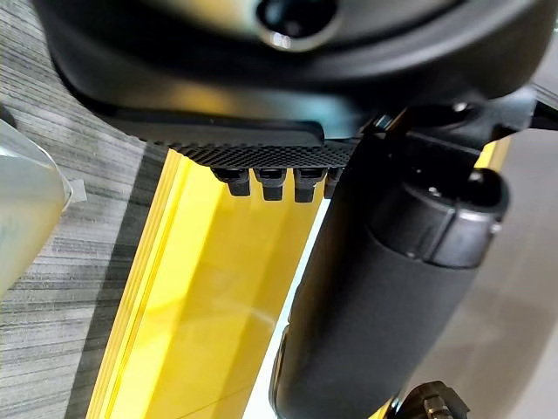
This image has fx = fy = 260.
Query: How far away from the viewer does the spot at x=314, y=285 sit?
1. 3.6 cm 2. 34.3 cm 3. 7.7 cm 4. 16.2 cm
Result: 3. 7.7 cm
Query: depth from camera for the spot at x=335, y=314
1. 7.1 cm 2. 14.9 cm 3. 10.3 cm 4. 21.4 cm
Result: 1. 7.1 cm
Query: how far away is the spot at x=50, y=393 from the camera in this shot
1. 82.0 cm 2. 56.1 cm
Result: 2. 56.1 cm
Query: Can you measure the spot at x=377, y=346 to the spot at x=335, y=314?
Result: 1.5 cm
